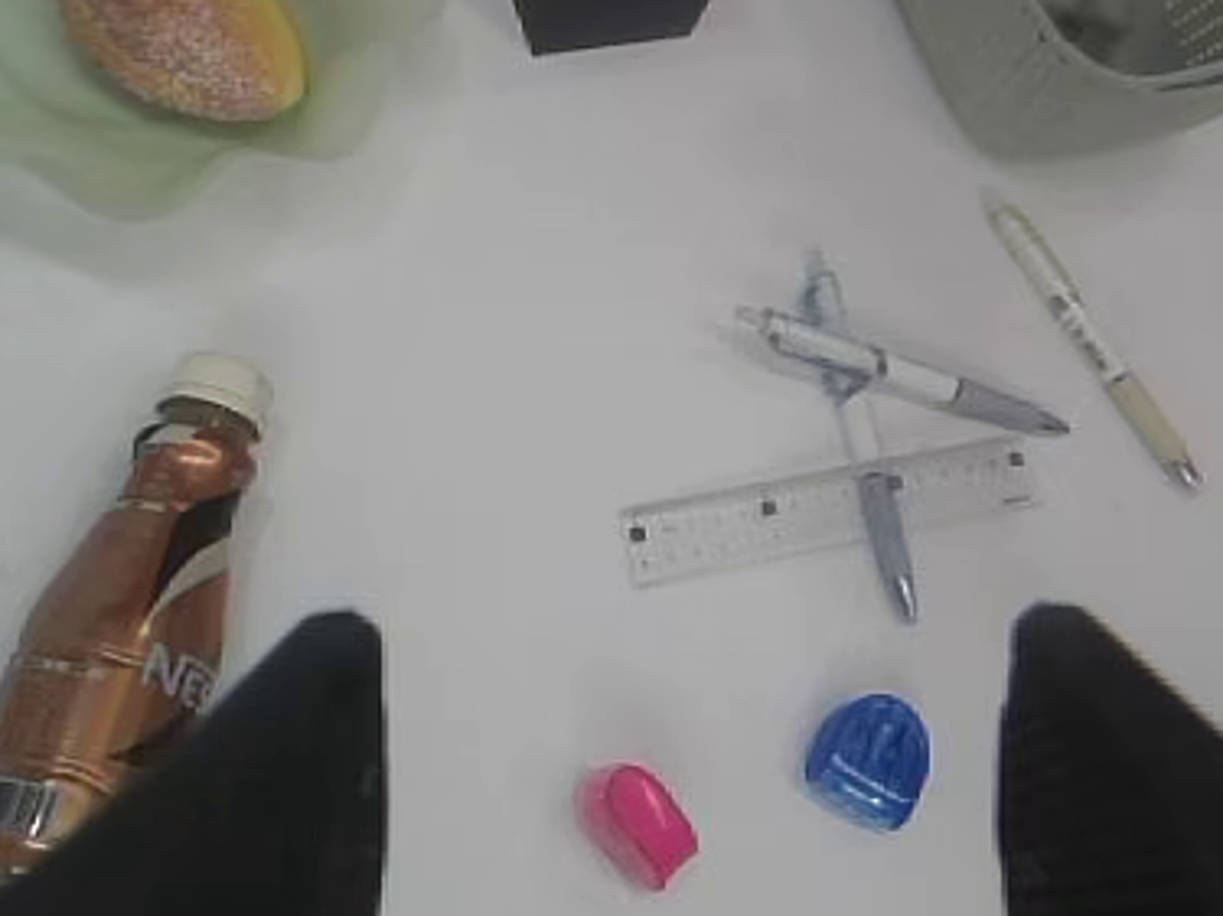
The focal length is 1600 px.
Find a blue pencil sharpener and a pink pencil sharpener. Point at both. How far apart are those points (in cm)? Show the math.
Blue pencil sharpener: at (865, 764), depth ≈ 54.3 cm
Pink pencil sharpener: at (634, 813), depth ≈ 49.6 cm
Gap in the image plane ≈ 7.7 cm
Depth gap = 54.3 − 49.6 = 4.7 cm
Total distance = √(gap in the image plane² + depth gap²) = √(7.7² + 4.7²) = 9.0 cm
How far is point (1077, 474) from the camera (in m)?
0.635
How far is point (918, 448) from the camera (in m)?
0.618
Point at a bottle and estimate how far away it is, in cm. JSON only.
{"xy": [112, 673], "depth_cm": 44.6}
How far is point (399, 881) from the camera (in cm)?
50.1
